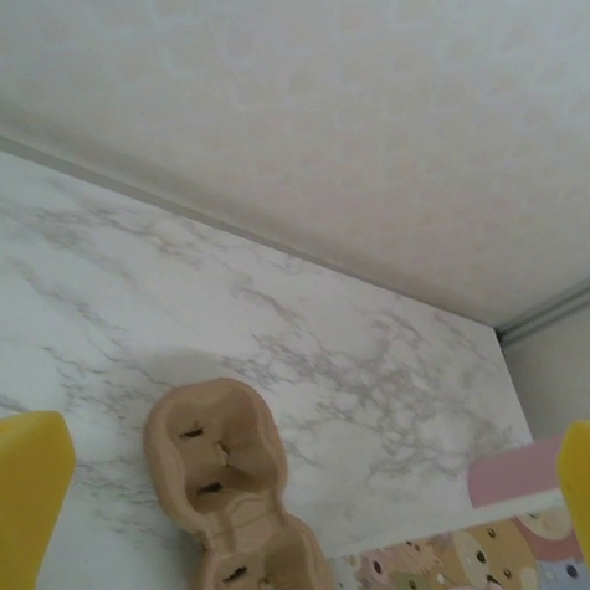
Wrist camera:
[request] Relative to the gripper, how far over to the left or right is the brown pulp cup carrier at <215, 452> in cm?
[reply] 8 cm to the left.
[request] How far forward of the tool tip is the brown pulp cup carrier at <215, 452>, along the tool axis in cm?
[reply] 21 cm.
